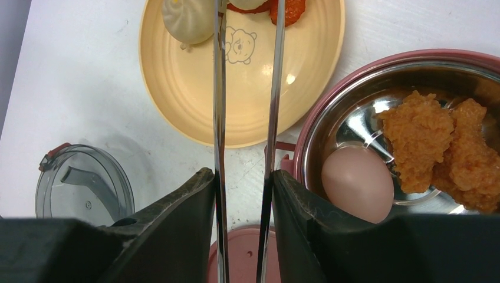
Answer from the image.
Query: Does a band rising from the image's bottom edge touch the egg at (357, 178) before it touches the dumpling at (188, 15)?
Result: Yes.
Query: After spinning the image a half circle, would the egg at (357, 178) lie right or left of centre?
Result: Left.
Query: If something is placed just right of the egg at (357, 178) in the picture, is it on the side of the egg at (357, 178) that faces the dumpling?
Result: No.
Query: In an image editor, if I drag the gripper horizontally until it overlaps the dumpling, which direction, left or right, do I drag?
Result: Left.
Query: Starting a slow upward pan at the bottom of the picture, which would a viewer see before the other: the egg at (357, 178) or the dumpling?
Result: The egg.
